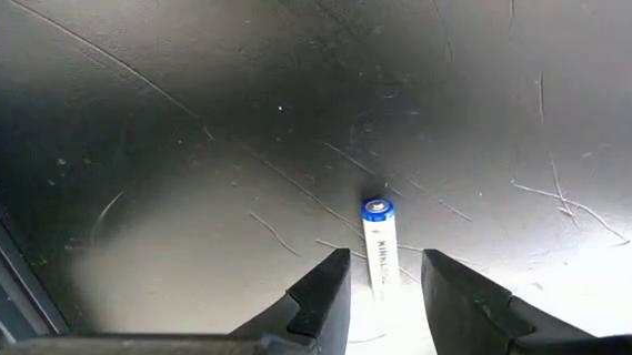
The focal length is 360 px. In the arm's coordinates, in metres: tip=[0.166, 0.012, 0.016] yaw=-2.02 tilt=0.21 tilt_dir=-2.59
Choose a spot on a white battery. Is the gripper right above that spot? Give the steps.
White battery: pixel (378, 240)
Where the gripper would land: (376, 247)
Gap right in the picture ≈ 0.001 m
Gap up in the picture ≈ 0.003 m
Picture right, in the arm's axes = (cos(yaw), sin(yaw)) = (cos(-2.02), sin(-2.02)) = (-0.434, -0.901)
Picture up, in the arm's axes = (-sin(yaw), cos(yaw)) = (0.901, -0.434)
Move = gap right × picture right + gap up × picture up = 0.001 × (-0.434, -0.901) + 0.003 × (0.901, -0.434) = (0.002, -0.002) m
New position = tip + move = (0.166, 0.012) + (0.002, -0.002) = (0.168, 0.010) m
Distance to move = √(0.002² + (-0.002)²) = 0.003 m
Lined up (within 0.02 m)? 0.003 < 0.02, so yes
